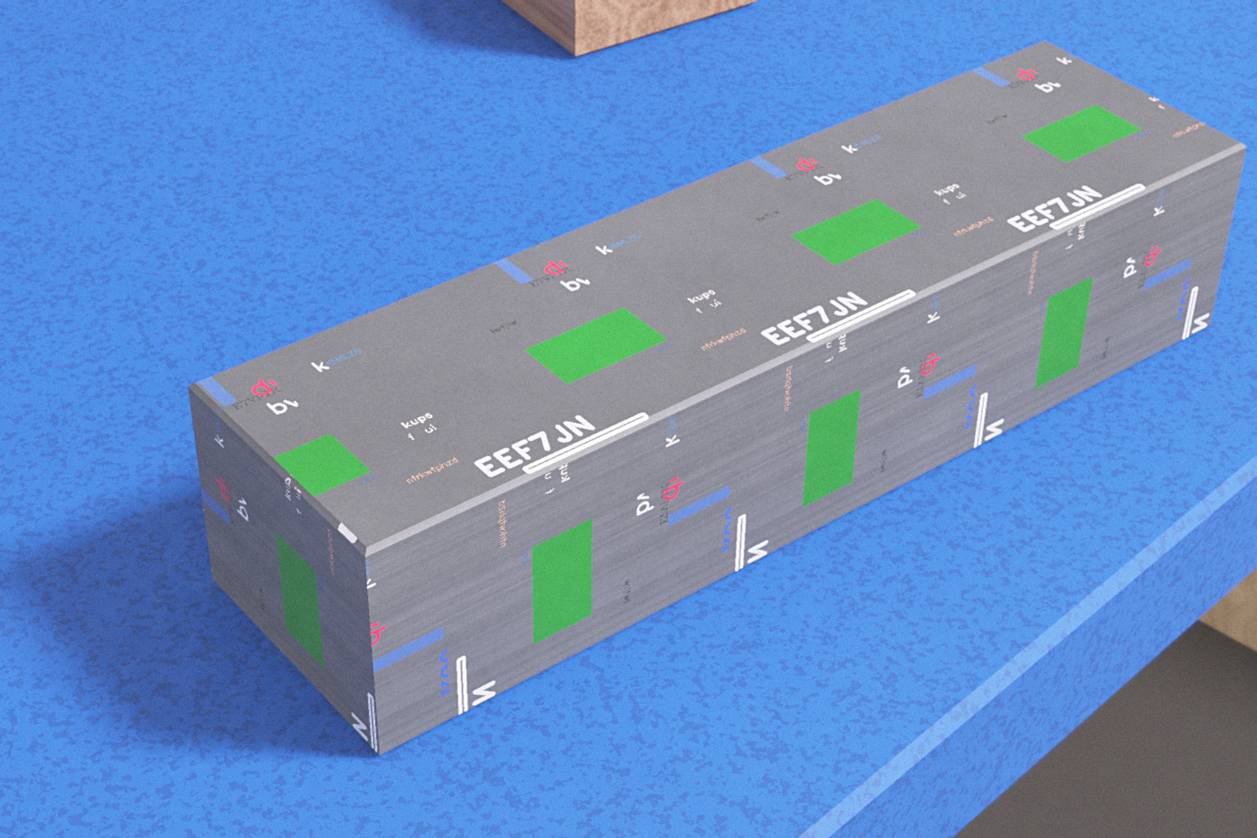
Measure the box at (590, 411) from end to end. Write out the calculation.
True span ≈ 18.5 cm
Edges: (231, 598), (1174, 109)
Apparent span = √((1174 − 231)² + (598 − 109)²) = 1062 px
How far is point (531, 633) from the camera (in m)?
0.336
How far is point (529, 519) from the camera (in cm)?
32.3
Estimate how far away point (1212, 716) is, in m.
1.413
